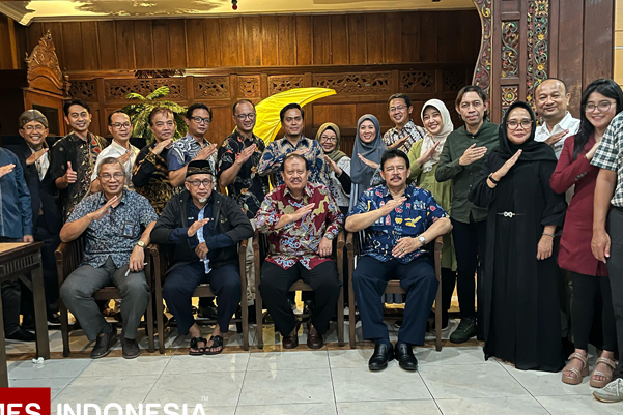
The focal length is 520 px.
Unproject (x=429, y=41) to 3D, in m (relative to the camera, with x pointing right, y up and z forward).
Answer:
(1.54, 2.17, 6.83)

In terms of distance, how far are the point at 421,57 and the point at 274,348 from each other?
16.1 feet

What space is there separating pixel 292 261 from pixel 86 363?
4.42ft

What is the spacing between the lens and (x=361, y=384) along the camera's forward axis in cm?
264

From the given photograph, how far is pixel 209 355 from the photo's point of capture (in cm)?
308

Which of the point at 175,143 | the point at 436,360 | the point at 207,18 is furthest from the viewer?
the point at 207,18

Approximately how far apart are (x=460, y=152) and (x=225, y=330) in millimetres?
1783

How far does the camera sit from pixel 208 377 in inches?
109

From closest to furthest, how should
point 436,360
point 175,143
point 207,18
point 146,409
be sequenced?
point 146,409 → point 436,360 → point 175,143 → point 207,18

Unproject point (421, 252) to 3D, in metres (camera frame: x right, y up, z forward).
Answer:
(0.66, -0.27, 3.11)

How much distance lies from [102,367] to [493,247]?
90.6 inches

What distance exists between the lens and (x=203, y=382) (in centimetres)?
269

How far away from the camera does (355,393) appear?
8.30 ft

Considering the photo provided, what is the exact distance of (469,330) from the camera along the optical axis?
3.27 m

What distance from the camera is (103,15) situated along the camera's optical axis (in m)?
6.59

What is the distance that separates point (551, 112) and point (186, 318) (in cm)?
248

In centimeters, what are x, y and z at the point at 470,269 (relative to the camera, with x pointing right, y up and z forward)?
(98, -39, 324)

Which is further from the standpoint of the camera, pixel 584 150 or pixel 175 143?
pixel 175 143

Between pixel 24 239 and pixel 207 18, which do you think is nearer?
pixel 24 239

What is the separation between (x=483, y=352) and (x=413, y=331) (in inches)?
18.3

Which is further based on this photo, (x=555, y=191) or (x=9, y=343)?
(x=9, y=343)

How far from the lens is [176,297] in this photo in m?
3.06

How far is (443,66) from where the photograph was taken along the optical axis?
674 cm
